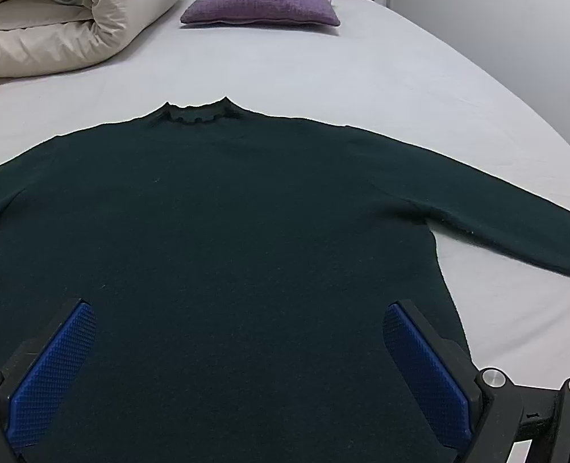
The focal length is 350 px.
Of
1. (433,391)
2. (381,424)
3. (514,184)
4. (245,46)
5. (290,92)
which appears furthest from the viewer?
(245,46)

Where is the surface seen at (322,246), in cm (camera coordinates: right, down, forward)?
(3.4, 1.3, 31.7)

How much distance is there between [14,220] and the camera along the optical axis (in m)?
0.30

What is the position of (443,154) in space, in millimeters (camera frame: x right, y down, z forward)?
(224, -102, 450)

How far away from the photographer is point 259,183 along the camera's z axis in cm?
37.0

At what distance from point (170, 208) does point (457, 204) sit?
31.1 centimetres

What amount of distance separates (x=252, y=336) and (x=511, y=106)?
0.69 metres

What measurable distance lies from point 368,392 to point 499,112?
60.0 cm

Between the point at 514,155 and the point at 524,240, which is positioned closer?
the point at 524,240

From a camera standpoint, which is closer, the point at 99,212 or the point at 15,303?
the point at 15,303

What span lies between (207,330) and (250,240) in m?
0.10

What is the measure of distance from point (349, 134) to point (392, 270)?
0.21m

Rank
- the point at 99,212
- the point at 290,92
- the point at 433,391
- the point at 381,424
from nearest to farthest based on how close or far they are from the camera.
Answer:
the point at 433,391
the point at 381,424
the point at 99,212
the point at 290,92

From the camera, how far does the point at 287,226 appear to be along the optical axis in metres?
0.33

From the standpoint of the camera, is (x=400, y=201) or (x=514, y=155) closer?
(x=400, y=201)

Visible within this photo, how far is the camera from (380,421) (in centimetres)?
21.3

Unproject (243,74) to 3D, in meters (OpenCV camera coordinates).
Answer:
(-0.071, -0.284, 0.590)

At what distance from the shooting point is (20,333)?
221mm

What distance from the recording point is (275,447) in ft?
0.65

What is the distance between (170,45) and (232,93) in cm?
31.8

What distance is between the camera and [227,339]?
0.820 feet

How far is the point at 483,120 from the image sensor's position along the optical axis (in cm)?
53.4

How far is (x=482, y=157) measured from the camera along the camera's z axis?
455 mm
